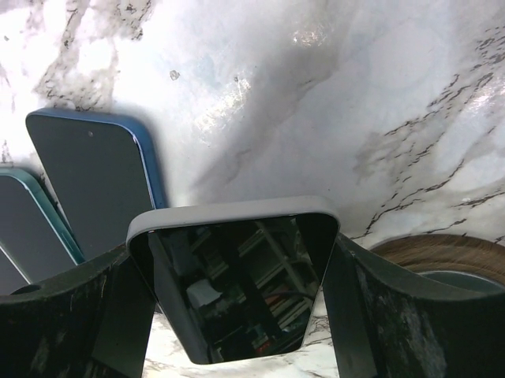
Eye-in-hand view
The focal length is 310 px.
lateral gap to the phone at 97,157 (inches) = left by 2.9
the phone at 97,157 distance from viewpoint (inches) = 6.1
